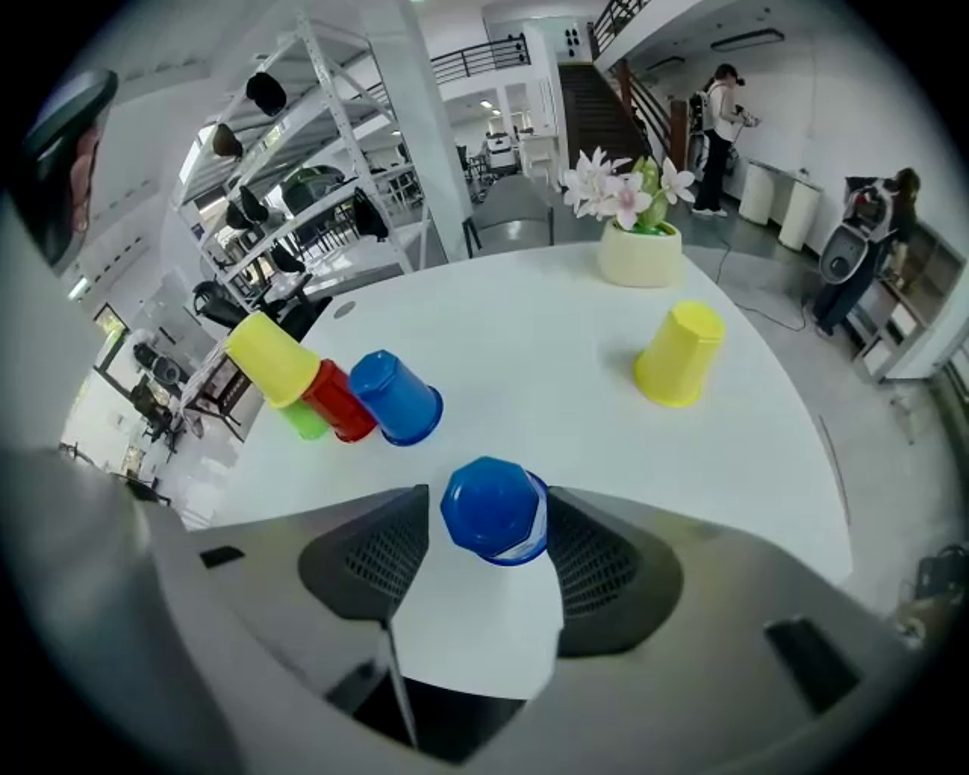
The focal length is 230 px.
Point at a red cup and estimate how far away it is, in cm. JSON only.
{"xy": [330, 397], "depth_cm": 19.0}
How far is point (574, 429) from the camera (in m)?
0.189
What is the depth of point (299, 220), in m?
0.906
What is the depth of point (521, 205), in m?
1.155
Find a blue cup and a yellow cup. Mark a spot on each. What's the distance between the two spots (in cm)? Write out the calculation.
Blue cup: at (405, 407), depth ≈ 19.1 cm
Yellow cup: at (671, 370), depth ≈ 16.0 cm
Difference in the image plane ≈ 22.6 cm
Depth difference = 19.1 - 16.0 = 3.1 cm
Total distance = sqrt(difference in the image plane^2 + depth difference^2) = sqrt(22.6^2 + 3.1^2) = 22.8 cm
